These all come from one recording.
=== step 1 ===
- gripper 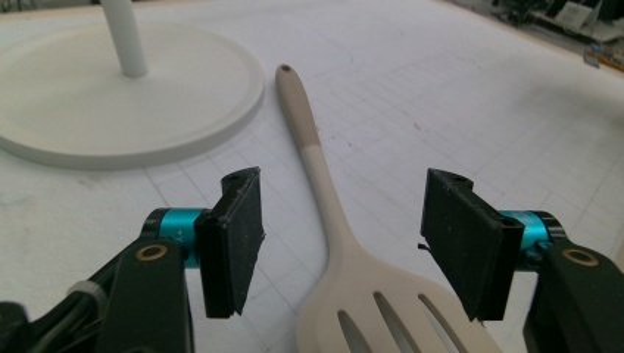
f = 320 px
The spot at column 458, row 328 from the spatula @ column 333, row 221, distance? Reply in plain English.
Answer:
Roughly 85 millimetres.
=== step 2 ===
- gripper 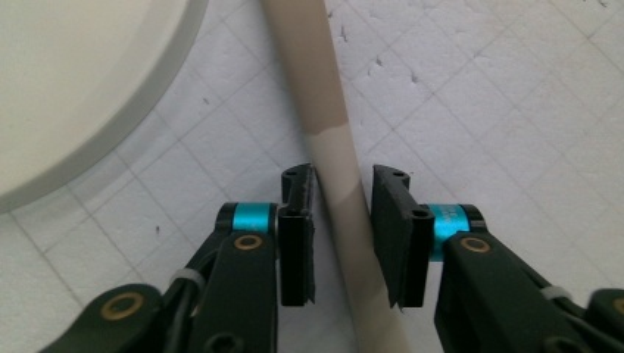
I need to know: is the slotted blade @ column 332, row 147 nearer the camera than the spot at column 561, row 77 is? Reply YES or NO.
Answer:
YES
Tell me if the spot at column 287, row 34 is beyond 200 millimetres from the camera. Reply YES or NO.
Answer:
NO
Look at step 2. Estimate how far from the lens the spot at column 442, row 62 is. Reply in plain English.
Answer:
I'd say 116 millimetres.
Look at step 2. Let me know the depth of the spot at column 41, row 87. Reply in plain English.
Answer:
It's roughly 103 millimetres from the lens.
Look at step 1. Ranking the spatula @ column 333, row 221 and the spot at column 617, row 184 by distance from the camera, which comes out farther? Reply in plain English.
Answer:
My answer is the spot at column 617, row 184.
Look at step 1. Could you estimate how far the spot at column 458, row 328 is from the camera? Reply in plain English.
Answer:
About 156 millimetres from the camera.
